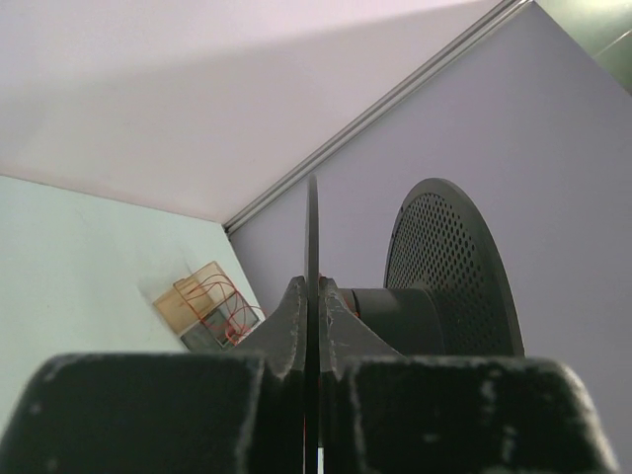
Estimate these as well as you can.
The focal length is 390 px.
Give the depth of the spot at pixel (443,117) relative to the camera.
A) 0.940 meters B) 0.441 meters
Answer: A) 0.940 meters
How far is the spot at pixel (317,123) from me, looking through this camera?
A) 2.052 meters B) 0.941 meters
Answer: B) 0.941 meters
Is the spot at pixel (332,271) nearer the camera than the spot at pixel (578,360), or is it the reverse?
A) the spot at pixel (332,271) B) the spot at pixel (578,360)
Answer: B) the spot at pixel (578,360)
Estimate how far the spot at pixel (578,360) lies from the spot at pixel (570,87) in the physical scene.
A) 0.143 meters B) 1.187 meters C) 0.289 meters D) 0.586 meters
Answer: D) 0.586 meters
